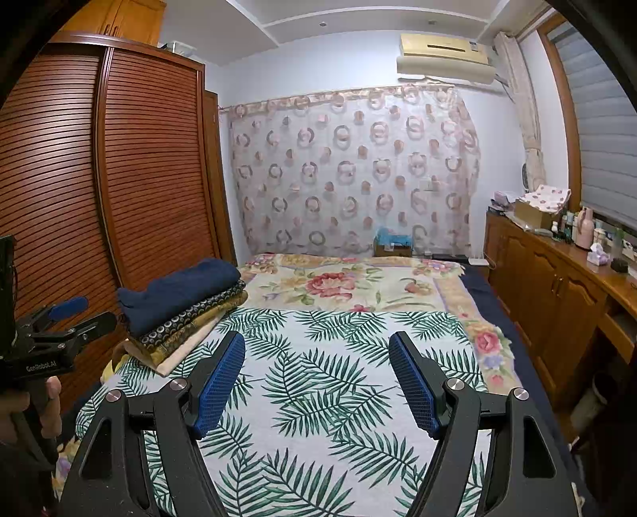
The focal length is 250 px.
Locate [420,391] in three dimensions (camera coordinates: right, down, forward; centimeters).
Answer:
(3.9, 4.6, 8.0)

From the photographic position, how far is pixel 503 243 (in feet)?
4.89

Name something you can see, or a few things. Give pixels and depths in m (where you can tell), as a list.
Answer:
- wooden cabinet [557,286]
- patterned curtain [350,171]: 1.918 m

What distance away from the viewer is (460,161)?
1.63m

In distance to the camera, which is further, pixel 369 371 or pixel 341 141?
pixel 341 141

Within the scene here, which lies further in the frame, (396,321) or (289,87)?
(289,87)

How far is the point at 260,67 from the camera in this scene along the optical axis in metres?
1.67

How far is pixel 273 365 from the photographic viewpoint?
0.37m

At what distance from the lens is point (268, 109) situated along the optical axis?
181.5cm

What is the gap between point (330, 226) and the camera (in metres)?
2.14

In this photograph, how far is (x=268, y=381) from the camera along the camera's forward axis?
343 millimetres

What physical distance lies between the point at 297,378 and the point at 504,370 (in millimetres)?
640

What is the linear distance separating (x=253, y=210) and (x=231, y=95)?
1198mm

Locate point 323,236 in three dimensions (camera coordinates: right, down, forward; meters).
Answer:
(0.044, -0.308, 2.182)

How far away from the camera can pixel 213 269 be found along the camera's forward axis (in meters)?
0.52

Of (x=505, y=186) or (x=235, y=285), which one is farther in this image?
(x=505, y=186)

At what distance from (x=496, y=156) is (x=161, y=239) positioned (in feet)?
8.00

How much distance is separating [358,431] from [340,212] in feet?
6.40
